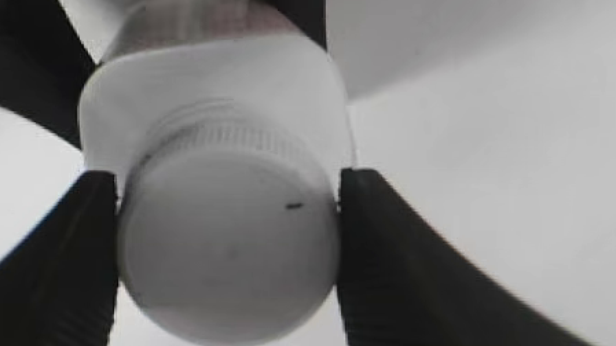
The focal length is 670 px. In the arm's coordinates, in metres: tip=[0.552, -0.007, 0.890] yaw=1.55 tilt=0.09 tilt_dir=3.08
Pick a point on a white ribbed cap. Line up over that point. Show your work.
White ribbed cap: at (227, 249)
Where the gripper would land: (230, 222)
Offset right in the image ≈ -0.001 m
Offset up in the image ≈ 0.002 m
Image right, in the arm's axes = (cos(yaw), sin(yaw)) = (cos(1.55), sin(1.55)) = (0.021, 1.000)
Image up, in the arm's axes = (-sin(yaw), cos(yaw)) = (-1.000, 0.021)
Move = offset right × image right + offset up × image up = -0.001 × (0.021, 1.000) + 0.002 × (-1.000, 0.021) = (-0.002, -0.001) m
New position = tip + move = (0.552, -0.007) + (-0.002, -0.001) = (0.550, -0.008) m
Distance to move = √((-0.002)² + (-0.001)²) = 0.002 m
Already lined up (within 0.02 m)? 0.002 < 0.02, so yes
